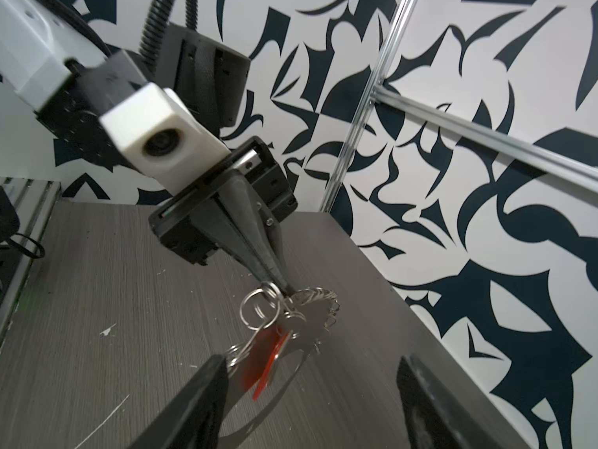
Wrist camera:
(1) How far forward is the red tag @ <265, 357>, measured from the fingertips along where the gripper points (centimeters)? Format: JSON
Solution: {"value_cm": 4.0}
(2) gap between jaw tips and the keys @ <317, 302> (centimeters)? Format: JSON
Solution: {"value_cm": 7.1}
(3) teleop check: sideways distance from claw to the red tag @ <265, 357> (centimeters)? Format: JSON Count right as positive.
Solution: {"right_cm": -2.7}
